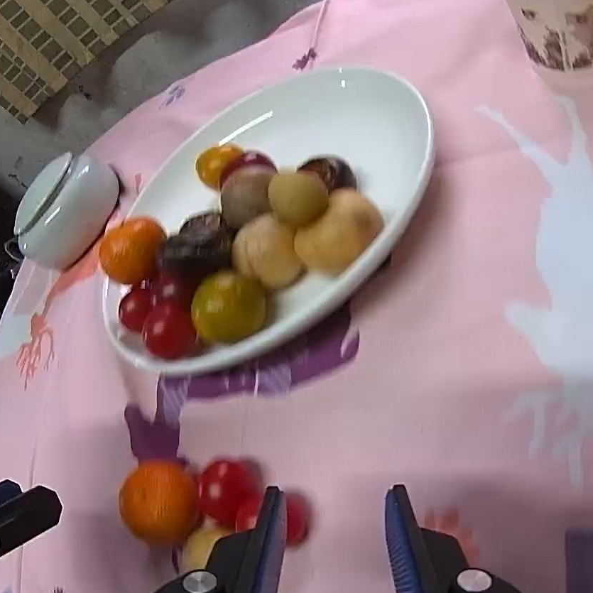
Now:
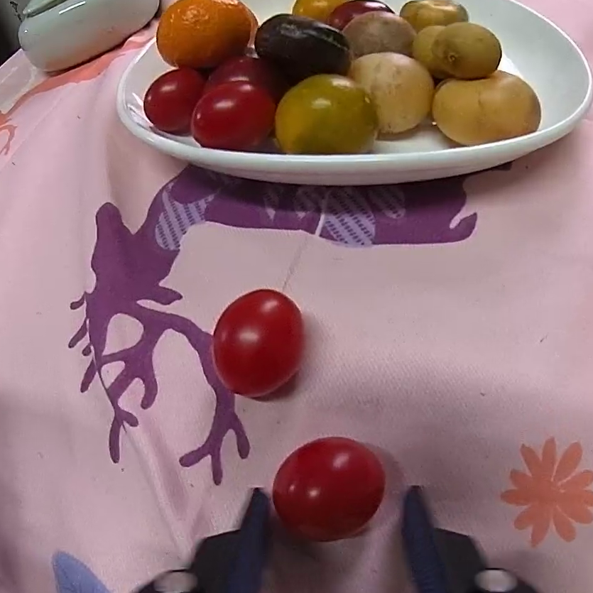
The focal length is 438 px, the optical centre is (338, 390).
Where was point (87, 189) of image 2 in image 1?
[113, 390]
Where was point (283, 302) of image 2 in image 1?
[230, 466]
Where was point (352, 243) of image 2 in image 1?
[277, 393]
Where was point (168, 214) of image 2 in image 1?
[167, 399]
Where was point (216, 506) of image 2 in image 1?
out of view
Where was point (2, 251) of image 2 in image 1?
[76, 443]
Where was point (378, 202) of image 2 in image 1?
[290, 349]
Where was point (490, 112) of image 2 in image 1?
[327, 252]
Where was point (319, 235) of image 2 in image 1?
[257, 392]
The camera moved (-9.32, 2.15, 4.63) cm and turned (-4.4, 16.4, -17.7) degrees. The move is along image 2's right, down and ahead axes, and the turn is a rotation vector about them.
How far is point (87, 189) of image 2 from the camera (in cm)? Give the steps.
In image 1: (113, 390)
Lens distortion: too large to triangulate
Depth ~ 17.9 cm
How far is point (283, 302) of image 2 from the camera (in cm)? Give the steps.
In image 1: (230, 466)
Lens distortion: small
Corrected for the turn = (230, 466) rotated by (4.4, -16.4, 17.7) degrees = (70, 378)
Parallax in x = 70 - 283 = -213 px
Pixels from centre = 70 - 338 = -268 px
Depth = (focal length * move right - pixels from centre * move ahead) / parallax = (438 * (-9.32) - (-268) * 4.63) / (-213) = (-4082.16 - (-1240.84)) / (-213) = -2841.32 / (-213) = 13.3 cm
